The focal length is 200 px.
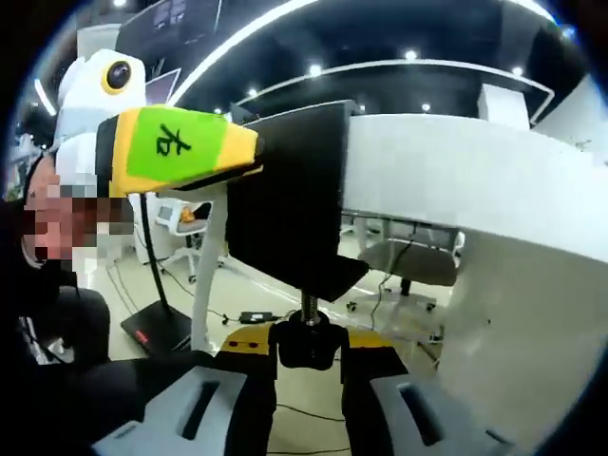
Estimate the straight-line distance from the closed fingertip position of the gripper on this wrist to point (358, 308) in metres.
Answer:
1.178

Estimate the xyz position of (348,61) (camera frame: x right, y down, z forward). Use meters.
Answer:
(0.558, -2.672, 2.330)

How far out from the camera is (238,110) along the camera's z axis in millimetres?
1759

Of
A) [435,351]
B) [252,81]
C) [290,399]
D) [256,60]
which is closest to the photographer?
[290,399]

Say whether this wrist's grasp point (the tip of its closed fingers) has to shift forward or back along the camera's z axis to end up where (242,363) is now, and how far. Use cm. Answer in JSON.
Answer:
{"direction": "back", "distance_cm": 6.3}

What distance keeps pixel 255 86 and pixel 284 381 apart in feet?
14.869

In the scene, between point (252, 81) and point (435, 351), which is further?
point (252, 81)

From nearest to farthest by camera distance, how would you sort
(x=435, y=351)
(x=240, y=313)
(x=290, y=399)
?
(x=290, y=399) < (x=435, y=351) < (x=240, y=313)

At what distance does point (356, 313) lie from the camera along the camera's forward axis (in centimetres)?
112.7

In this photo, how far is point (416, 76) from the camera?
228.6cm

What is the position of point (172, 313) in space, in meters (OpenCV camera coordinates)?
(-0.740, 0.442, 0.797)

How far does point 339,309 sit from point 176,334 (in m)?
0.941

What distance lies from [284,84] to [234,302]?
151.50 inches

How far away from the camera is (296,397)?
55.1 cm

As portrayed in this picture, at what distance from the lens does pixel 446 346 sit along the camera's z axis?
0.666 metres

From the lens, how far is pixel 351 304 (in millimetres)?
1192

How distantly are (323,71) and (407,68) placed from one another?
142.4 centimetres

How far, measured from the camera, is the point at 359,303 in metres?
1.231

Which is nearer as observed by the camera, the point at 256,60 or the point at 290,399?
the point at 290,399

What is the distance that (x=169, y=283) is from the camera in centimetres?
120.5

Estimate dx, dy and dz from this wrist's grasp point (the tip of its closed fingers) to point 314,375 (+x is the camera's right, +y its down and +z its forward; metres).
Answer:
(-0.004, 0.546, 0.535)

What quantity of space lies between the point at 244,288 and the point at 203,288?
784 millimetres

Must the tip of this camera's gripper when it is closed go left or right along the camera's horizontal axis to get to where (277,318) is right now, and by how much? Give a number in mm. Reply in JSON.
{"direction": "left", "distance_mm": 210}

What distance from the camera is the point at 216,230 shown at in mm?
593

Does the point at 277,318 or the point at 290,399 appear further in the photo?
the point at 277,318

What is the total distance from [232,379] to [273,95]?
4699 mm

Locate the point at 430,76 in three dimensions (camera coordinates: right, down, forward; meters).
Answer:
(1.936, -2.512, 2.146)
